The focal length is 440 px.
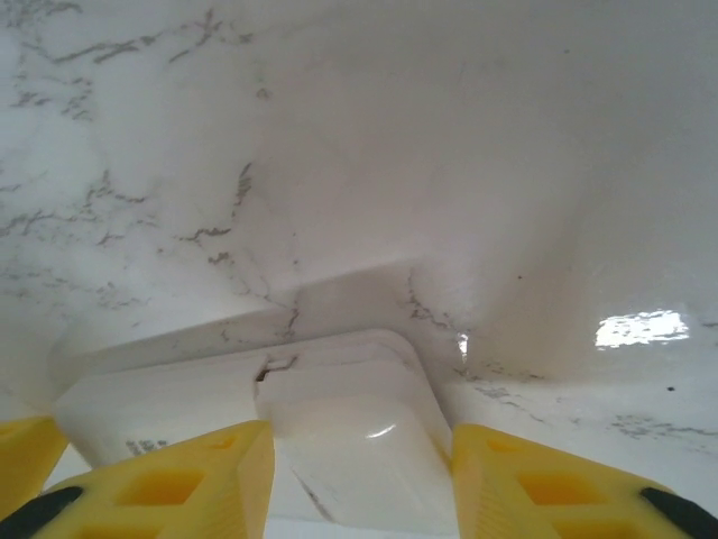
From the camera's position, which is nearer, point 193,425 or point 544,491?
point 544,491

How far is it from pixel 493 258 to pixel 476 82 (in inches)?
1.28

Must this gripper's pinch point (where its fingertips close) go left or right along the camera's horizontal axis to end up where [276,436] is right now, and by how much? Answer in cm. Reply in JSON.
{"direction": "left", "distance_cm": 1.9}

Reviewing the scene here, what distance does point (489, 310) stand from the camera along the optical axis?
0.092 metres

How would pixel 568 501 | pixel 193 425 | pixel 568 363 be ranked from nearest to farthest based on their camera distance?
pixel 568 501 < pixel 568 363 < pixel 193 425

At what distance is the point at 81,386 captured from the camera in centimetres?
13.8

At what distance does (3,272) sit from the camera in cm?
13.8

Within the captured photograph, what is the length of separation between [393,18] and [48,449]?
191mm

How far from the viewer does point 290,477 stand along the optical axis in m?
0.108

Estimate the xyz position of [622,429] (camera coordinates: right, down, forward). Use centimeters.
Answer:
(5.8, 3.4, 9.6)

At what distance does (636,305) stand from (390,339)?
0.161 feet

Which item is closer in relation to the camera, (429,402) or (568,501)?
(568,501)

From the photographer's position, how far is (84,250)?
0.122m

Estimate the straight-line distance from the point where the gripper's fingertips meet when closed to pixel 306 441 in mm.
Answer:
12

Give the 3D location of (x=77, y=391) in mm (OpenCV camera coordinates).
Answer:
(-87, 37, 135)

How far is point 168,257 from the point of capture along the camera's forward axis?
0.371 feet

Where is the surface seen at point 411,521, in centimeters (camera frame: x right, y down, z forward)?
(1.3, 6.1, 10.8)

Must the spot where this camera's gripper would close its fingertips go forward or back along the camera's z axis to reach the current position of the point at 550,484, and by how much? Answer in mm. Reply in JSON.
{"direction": "back", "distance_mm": 23}

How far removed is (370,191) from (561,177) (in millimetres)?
35

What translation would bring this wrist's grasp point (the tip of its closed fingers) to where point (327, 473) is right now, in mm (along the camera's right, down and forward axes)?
(-8, 10, 8)

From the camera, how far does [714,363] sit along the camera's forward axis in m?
0.083

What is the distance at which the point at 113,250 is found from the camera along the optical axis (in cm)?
11.8

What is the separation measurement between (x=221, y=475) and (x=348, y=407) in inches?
1.19

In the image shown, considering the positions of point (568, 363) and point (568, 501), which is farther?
point (568, 363)

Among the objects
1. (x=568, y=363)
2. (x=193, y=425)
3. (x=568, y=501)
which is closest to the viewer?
(x=568, y=501)

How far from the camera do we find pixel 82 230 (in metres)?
0.118

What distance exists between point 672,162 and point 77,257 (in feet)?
0.462
